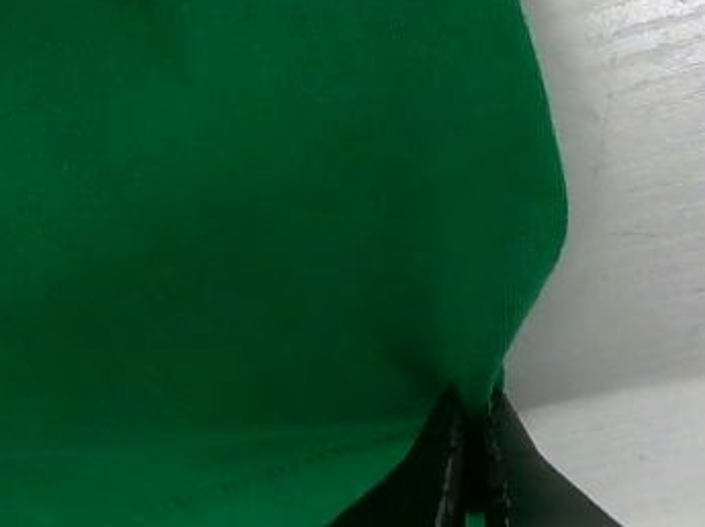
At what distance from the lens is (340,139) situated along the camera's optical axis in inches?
4.83

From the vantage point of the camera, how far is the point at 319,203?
12.9 centimetres

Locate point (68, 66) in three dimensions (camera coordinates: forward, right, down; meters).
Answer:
(0.123, -0.040, -0.028)

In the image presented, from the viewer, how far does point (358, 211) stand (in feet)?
0.421

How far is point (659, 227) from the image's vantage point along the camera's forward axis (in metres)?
0.125

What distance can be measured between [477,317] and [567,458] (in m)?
0.042

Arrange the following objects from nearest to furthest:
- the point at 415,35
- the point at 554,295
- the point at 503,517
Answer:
the point at 503,517 < the point at 415,35 < the point at 554,295

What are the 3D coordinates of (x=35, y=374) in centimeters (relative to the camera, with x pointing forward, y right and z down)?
(15.3, -5.6, 2.0)

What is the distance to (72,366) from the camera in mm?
151

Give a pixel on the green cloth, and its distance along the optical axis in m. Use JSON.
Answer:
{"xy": [166, 162], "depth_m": 0.128}

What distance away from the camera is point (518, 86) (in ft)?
0.375

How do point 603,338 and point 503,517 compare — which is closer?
point 503,517

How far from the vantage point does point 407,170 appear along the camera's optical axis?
0.405 feet

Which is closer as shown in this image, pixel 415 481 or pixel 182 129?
pixel 415 481

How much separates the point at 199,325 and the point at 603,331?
2.78 inches

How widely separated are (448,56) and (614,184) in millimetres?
33

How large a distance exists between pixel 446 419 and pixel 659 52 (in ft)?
0.211

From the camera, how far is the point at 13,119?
0.128 m
